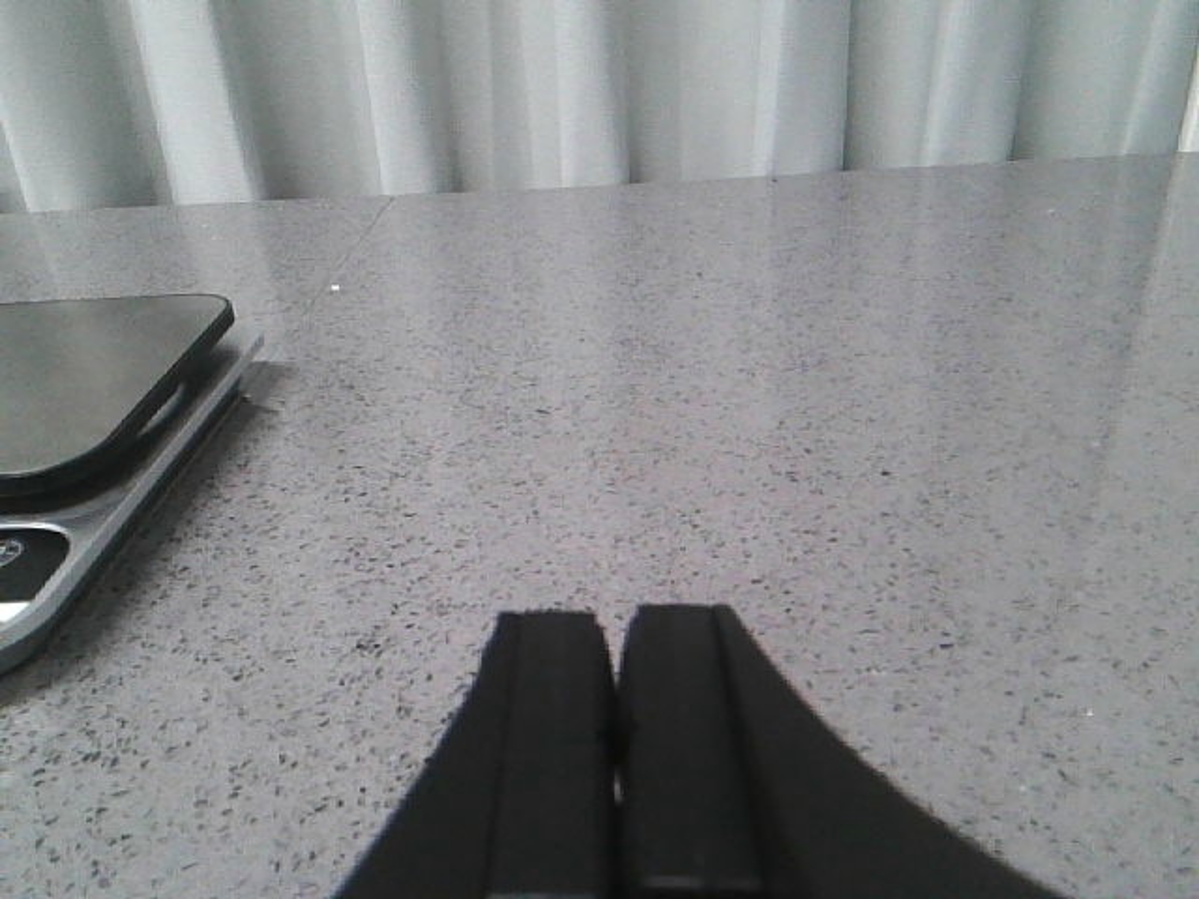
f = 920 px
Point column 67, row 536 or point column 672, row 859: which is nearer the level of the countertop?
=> Point column 67, row 536
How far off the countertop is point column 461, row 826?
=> 99 millimetres
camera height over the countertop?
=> 159 millimetres
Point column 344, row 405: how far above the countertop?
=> 0 millimetres
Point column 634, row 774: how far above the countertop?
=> 95 millimetres
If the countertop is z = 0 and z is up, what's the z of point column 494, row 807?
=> 98 millimetres
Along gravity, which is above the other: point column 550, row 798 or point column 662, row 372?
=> Point column 550, row 798
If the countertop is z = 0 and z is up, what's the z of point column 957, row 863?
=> 102 millimetres
